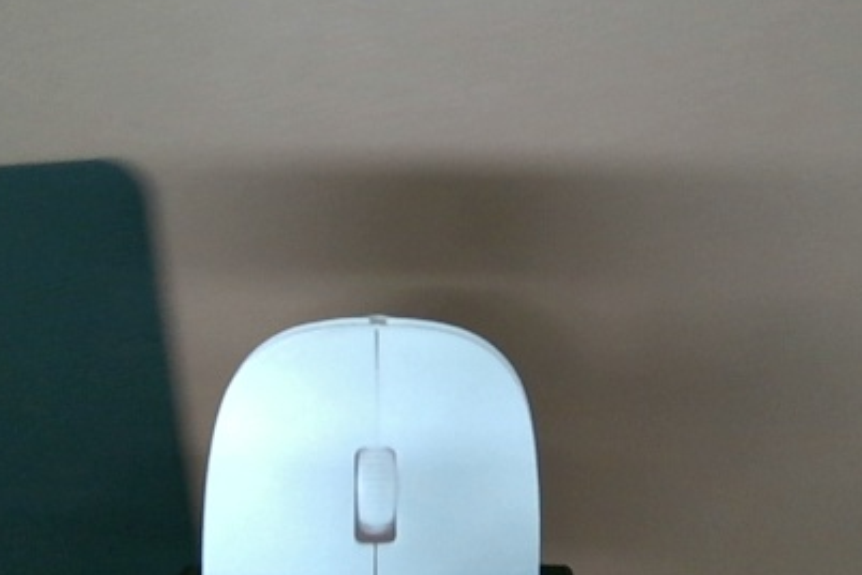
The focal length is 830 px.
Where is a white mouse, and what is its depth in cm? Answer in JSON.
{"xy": [369, 531], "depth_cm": 14.0}
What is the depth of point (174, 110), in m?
0.216
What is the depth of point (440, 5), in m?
0.209
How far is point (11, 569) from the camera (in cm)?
25.0
